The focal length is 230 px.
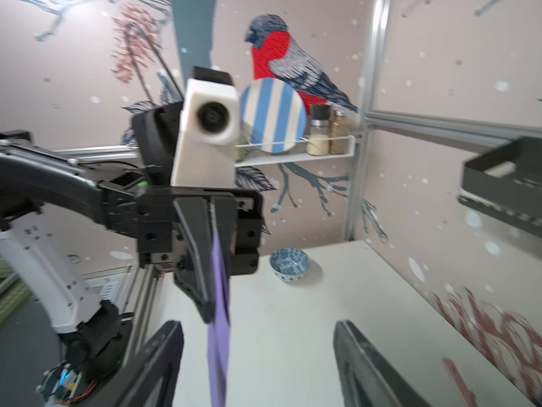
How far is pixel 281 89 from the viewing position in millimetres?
660

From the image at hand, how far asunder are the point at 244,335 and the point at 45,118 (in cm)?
69.0

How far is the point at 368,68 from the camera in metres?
0.697

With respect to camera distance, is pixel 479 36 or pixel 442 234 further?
pixel 442 234

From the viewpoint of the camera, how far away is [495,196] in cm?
33.1

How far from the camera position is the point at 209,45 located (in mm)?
578

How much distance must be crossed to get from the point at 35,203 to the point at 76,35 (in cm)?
39.2

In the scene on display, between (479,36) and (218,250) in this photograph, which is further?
(479,36)

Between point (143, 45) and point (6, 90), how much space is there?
12.72 inches

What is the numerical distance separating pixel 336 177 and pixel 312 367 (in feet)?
1.818

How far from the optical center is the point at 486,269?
517 mm

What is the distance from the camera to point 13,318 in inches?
21.59

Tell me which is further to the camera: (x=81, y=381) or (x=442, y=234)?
(x=442, y=234)

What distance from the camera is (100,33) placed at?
1.639 feet

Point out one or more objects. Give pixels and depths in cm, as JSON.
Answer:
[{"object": "blue bowl", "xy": [290, 264], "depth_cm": 72.8}]

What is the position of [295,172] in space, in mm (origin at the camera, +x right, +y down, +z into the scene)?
(80, -98, 782)

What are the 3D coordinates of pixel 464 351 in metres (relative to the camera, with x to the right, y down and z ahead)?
(0.411, 0.295, 0.519)

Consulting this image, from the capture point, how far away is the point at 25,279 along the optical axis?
0.334 m
